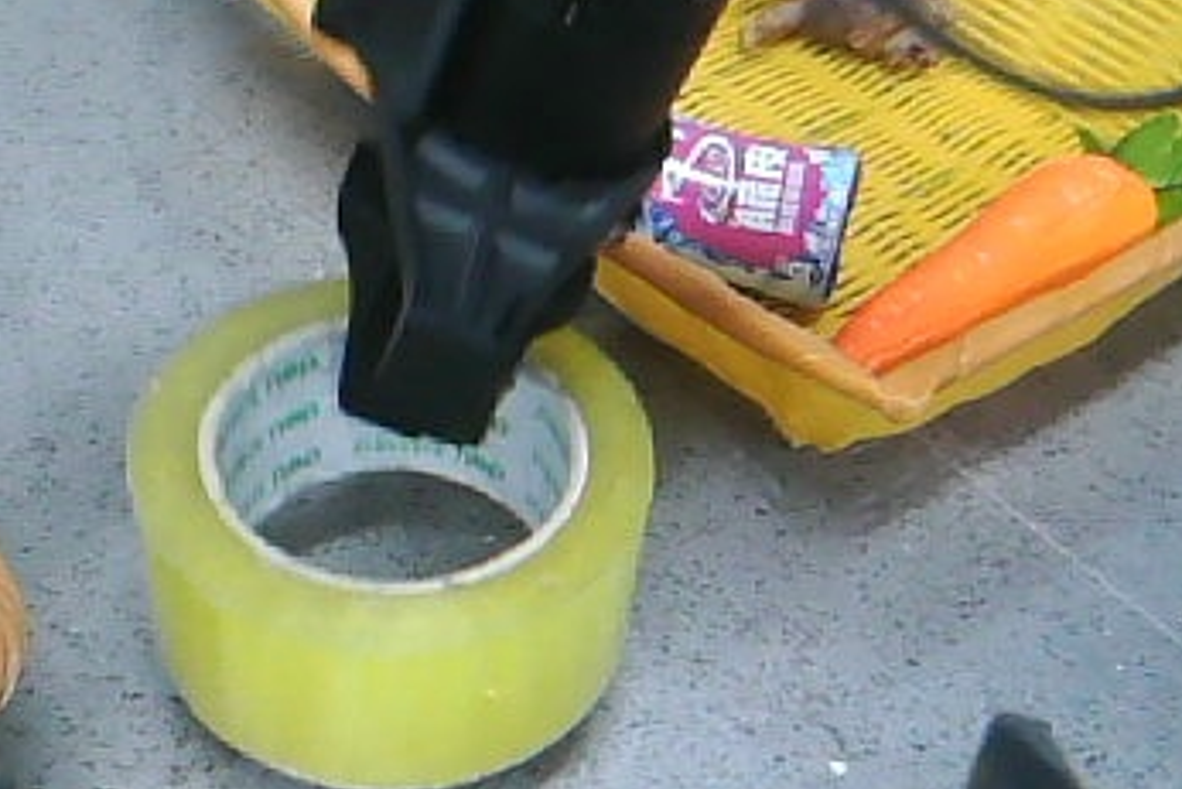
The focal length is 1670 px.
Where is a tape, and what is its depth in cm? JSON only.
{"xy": [391, 592], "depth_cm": 34.5}
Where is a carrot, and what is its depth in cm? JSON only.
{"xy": [1006, 261], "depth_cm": 49.2}
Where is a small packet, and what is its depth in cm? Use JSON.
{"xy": [749, 199], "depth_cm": 48.7}
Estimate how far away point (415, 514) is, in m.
0.448
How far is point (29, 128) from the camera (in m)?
0.566
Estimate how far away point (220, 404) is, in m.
0.375
